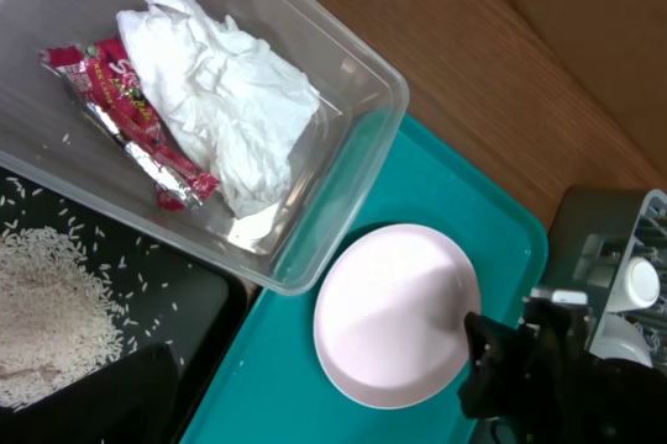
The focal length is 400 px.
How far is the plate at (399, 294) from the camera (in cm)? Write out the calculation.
Actual span ~ 19.3 cm
Opposite edges: (372, 406), (419, 225)
Span in pixels = sqrt((419 - 372)**2 + (406 - 225)**2) = 187 px
Depth = focal length * actual span / span in pixels = 400 * 19.3 / 187 = 41.3 cm
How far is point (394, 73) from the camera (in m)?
0.295
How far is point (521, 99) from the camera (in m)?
0.495
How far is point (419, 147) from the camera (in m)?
0.432
